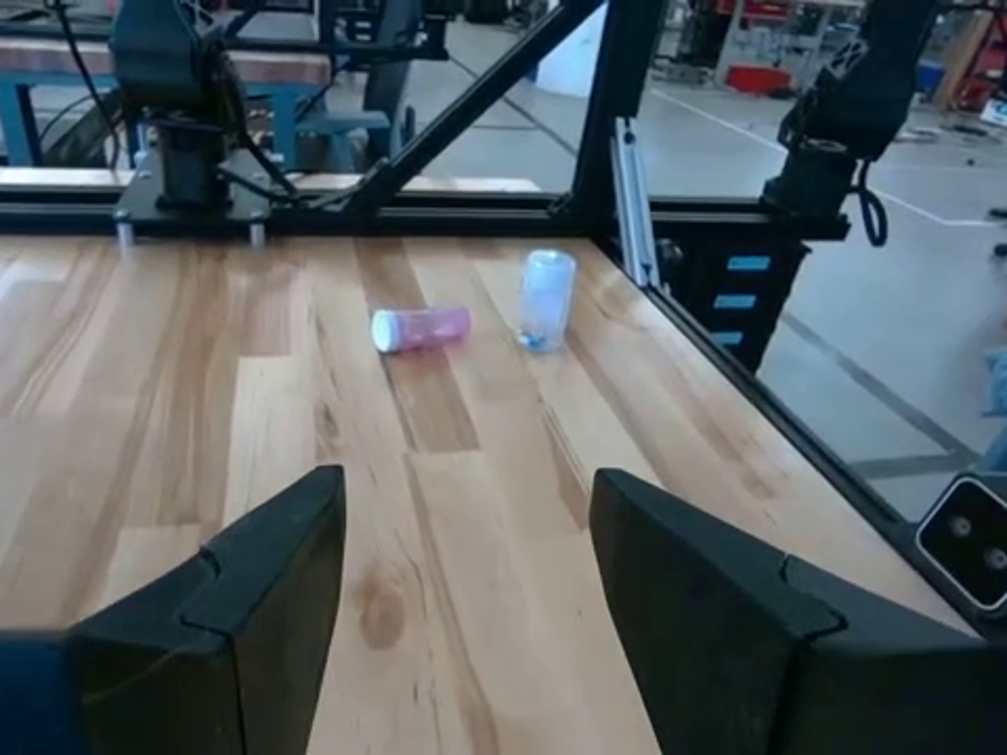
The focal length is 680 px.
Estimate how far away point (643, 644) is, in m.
0.088
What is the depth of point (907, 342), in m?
2.369
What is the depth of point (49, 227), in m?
0.558
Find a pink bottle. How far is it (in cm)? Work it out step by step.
Pixel: (408, 328)
Opposite edges: (372, 332), (468, 325)
Apparent size = √((468 − 372)² + (332 − 325)²) = 96 px
True size ≈ 6.6 cm
Distance = focal length × true size ÷ apparent size = 680 × 6.6 ÷ 96 = 46.8 cm
